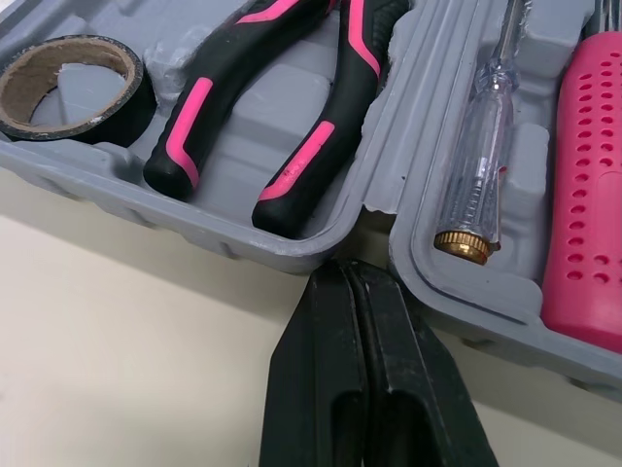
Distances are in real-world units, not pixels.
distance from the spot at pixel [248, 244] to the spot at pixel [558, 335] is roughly 66 millimeters
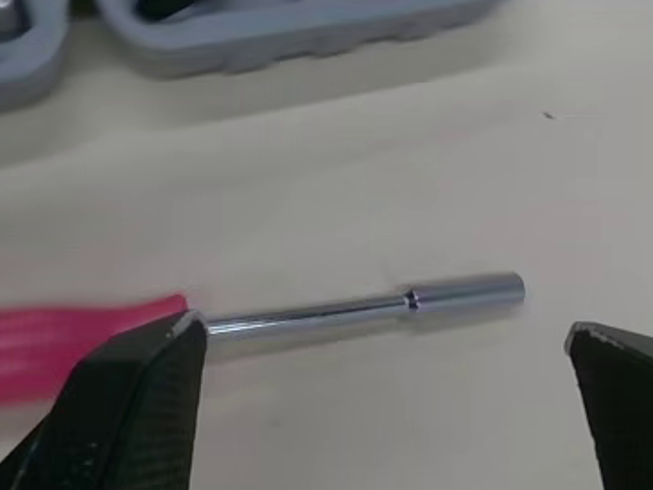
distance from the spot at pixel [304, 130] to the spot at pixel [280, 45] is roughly 21 millimeters
